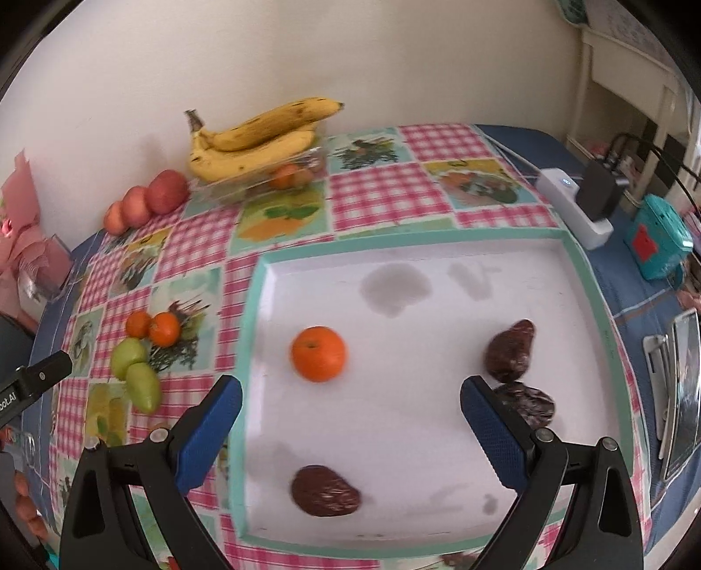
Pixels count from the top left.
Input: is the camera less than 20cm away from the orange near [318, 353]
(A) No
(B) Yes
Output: (B) Yes
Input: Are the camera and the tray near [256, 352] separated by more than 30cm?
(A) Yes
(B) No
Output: (B) No
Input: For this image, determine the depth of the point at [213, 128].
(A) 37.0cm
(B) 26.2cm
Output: (A) 37.0cm
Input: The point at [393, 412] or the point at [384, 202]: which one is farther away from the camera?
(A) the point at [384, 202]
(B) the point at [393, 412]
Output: (A) the point at [384, 202]
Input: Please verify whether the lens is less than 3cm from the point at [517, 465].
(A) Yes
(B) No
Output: (B) No
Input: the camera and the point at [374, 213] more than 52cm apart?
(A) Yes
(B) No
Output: (B) No
